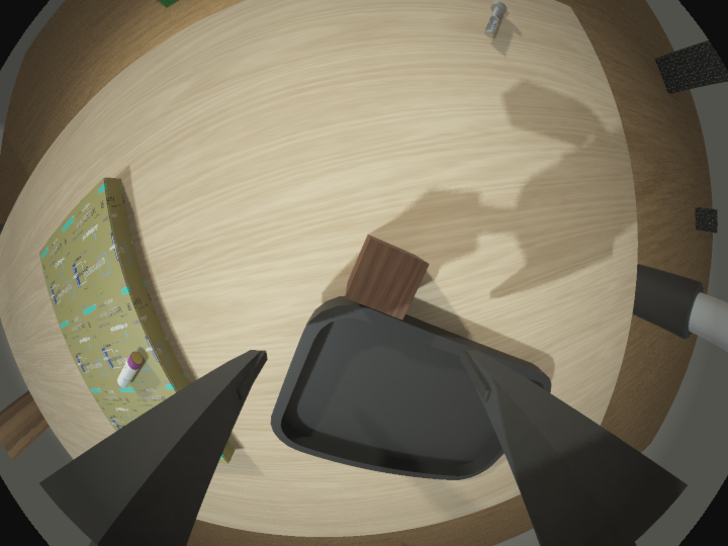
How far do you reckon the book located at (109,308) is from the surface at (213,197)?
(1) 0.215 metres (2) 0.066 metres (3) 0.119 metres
(3)
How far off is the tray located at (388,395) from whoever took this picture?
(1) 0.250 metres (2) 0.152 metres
(2)
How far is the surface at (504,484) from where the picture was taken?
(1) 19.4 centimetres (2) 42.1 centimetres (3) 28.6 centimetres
(1)
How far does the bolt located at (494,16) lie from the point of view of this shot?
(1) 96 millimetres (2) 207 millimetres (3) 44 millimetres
(1)
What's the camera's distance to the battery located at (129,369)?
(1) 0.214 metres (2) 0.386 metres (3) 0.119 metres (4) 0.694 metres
(3)
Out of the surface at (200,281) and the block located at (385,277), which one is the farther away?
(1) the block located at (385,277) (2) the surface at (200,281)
(2)
